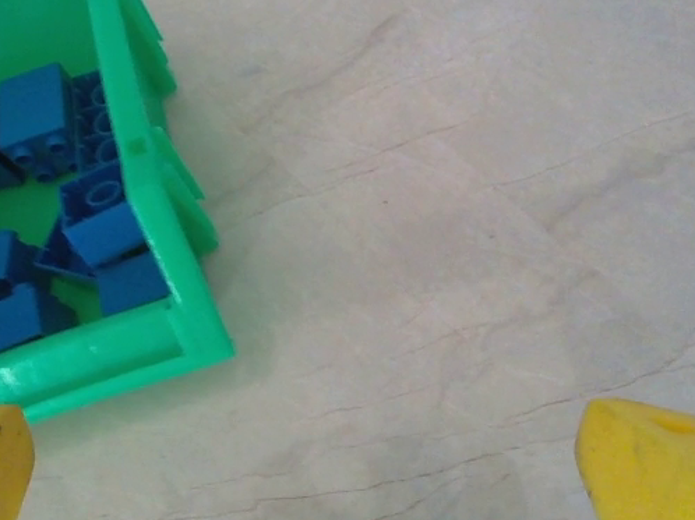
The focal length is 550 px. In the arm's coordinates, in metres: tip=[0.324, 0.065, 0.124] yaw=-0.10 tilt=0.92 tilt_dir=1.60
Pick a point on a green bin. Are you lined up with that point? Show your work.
Green bin: pixel (154, 167)
Where the gripper would land if it went straight down: (355, 462)
Gap right in the picture ~ -0.049 m
Gap up in the picture ~ 0.077 m
Picture right, in the arm's axes = (cos(yaw), sin(yaw)) = (cos(-0.10), sin(-0.10)) = (0.995, -0.100)
Picture up, in the arm's axes = (-sin(yaw), cos(yaw)) = (0.100, 0.995)
Move = gap right * picture right + gap up * picture up = -0.049 * (0.995, -0.100) + 0.077 * (0.100, 0.995) = (-0.041, 0.082) m
Goal = tip + move = (0.324, 0.065) + (-0.041, 0.082) = (0.283, 0.147) m
Length of the move = sqrt((-0.041)**2 + 0.082**2) = 0.092 m
Lined up (within 0.02 m)? 0.092 >= 0.02, so no
